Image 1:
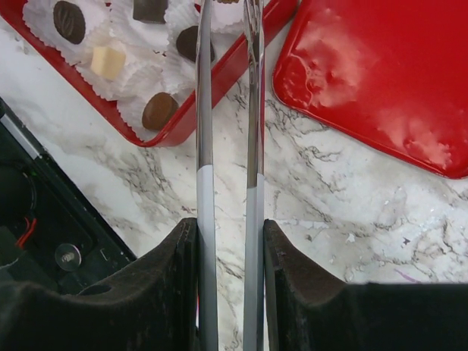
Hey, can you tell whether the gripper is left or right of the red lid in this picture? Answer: left
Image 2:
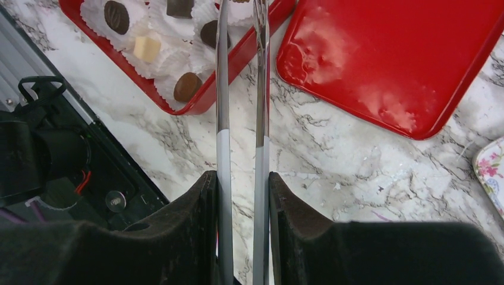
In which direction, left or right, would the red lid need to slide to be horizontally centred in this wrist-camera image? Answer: left
